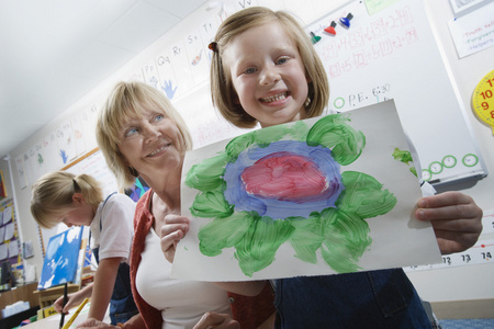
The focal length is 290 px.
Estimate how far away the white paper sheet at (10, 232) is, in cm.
412.5
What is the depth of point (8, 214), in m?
4.178
